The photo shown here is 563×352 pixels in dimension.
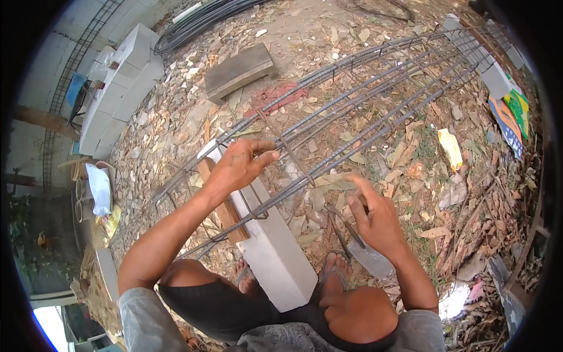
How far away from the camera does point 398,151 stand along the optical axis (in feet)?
1.821

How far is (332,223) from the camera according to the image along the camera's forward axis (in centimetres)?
62.2

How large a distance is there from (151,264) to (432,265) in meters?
0.808

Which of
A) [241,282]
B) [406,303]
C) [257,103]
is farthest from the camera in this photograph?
[257,103]

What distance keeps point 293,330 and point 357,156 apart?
0.571 metres

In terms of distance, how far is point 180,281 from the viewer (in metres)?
0.264

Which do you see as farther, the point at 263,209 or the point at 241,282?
the point at 241,282

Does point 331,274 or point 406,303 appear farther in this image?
point 331,274

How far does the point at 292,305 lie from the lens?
0.425 meters

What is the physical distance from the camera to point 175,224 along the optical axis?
0.249m

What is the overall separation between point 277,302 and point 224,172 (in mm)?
398

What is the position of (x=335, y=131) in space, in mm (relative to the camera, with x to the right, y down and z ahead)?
(211, -208, 637)

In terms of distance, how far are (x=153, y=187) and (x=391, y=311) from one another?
49.31 inches

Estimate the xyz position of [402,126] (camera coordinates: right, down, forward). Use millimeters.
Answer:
(475, -231, 554)

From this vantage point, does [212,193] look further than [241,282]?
No

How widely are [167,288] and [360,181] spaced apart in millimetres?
409

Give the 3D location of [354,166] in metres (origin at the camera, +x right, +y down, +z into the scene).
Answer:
(0.274, -0.072, 0.616)

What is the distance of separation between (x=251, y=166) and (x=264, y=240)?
24.5 centimetres

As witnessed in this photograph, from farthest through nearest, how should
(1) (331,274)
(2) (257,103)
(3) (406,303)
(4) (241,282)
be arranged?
(2) (257,103) > (4) (241,282) > (1) (331,274) > (3) (406,303)

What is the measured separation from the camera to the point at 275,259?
1.504 ft

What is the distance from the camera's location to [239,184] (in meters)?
0.293

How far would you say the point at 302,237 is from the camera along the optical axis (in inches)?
25.17

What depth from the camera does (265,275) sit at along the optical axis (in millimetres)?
464
